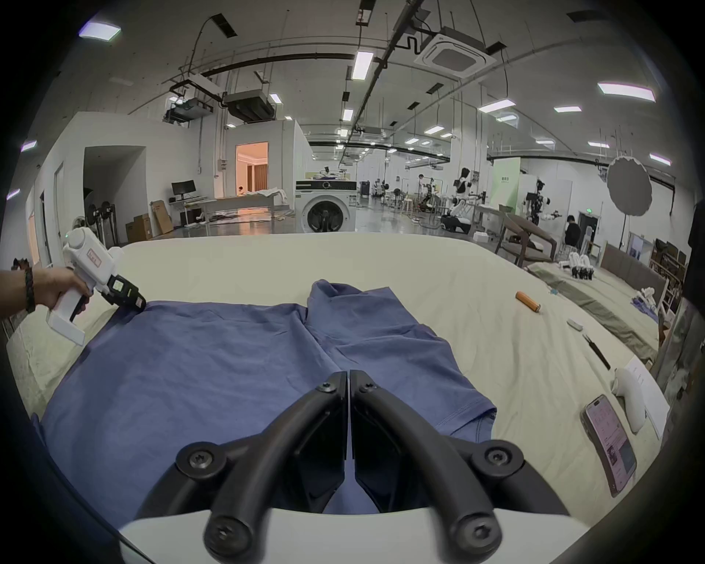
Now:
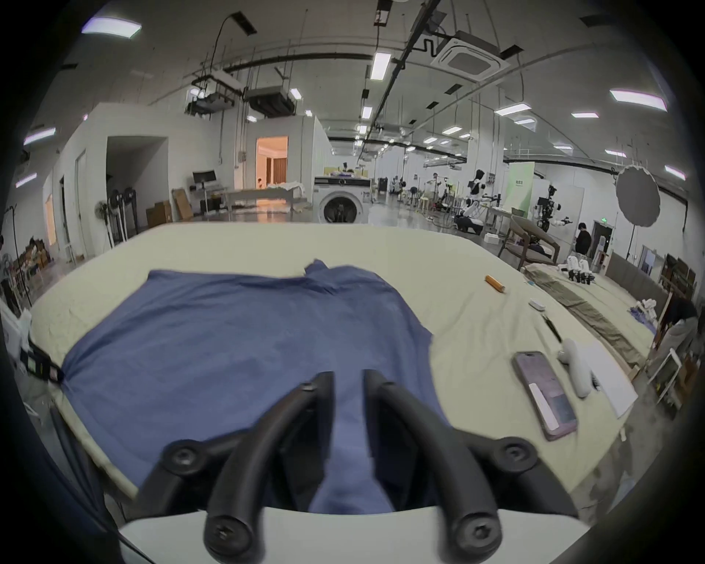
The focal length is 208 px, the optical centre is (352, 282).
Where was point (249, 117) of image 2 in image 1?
[228, 123]
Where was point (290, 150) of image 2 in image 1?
[270, 156]
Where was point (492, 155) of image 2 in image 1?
[476, 153]
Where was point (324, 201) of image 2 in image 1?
[308, 207]
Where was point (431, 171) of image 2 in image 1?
[414, 172]
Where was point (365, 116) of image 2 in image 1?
[346, 119]
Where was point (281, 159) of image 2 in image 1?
[262, 166]
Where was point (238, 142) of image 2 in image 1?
[218, 150]
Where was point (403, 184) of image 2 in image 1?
[386, 186]
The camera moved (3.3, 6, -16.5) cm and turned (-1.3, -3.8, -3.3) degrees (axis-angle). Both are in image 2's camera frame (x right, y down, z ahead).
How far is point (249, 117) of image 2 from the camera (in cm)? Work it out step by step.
Same point in image 1: (228, 123)
Lens distortion: too large to triangulate
Estimated depth ≈ 505.0 cm
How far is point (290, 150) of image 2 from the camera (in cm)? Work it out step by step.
Same point in image 1: (270, 156)
Lens distortion: too large to triangulate
Estimated depth ≈ 579.5 cm
